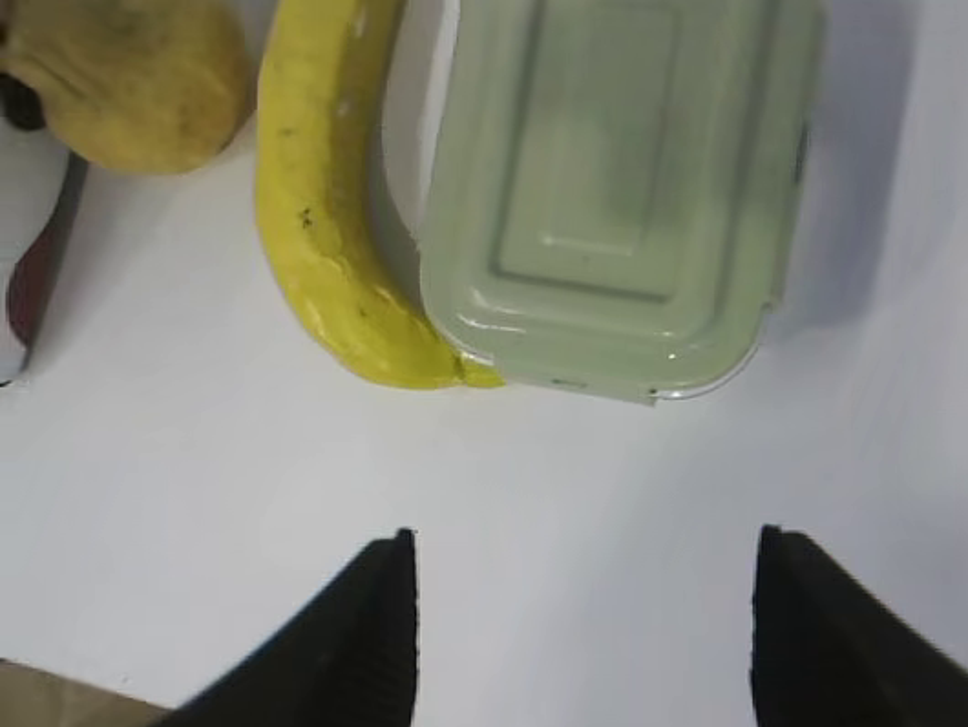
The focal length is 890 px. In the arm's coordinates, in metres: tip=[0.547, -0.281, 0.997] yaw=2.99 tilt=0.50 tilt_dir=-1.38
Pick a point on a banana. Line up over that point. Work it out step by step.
Banana: at (338, 240)
Going straight down, the gripper lands at: (669, 500)
Offset right in the image ≈ -0.105 m
Offset up in the image ≈ 0.087 m
Image right, in the arm's axes = (cos(yaw), sin(yaw)) = (cos(2.99), sin(2.99)) = (-0.989, 0.151)
Image up, in the arm's axes = (-sin(yaw), cos(yaw)) = (-0.151, -0.989)
Move = offset right * image right + offset up * image up = -0.105 * (-0.989, 0.151) + 0.087 * (-0.151, -0.989) = (0.091, -0.102) m
New position = tip + move = (0.547, -0.281) + (0.091, -0.102) = (0.638, -0.383) m
Distance to move = sqrt(0.091^2 + (-0.102)^2) = 0.137 m
Lined up before moving (within 0.02 m)? 0.137 >= 0.02, so no
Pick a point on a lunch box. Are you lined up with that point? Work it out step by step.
Lunch box: at (621, 183)
Going straight down, the gripper lands at: (669, 500)
Offset right in the image ≈ -0.008 m
Offset up in the image ≈ 0.093 m
Image right, in the arm's axes = (cos(yaw), sin(yaw)) = (cos(2.99), sin(2.99)) = (-0.989, 0.151)
Image up, in the arm's axes = (-sin(yaw), cos(yaw)) = (-0.151, -0.989)
Move = offset right * image right + offset up * image up = -0.008 * (-0.989, 0.151) + 0.093 * (-0.151, -0.989) = (-0.006, -0.093) m
New position = tip + move = (0.547, -0.281) + (-0.006, -0.093) = (0.541, -0.374) m
Distance to move = sqrt((-0.006)^2 + (-0.093)^2) = 0.093 m
Lined up (within 0.02 m)? 0.093 >= 0.02, so no
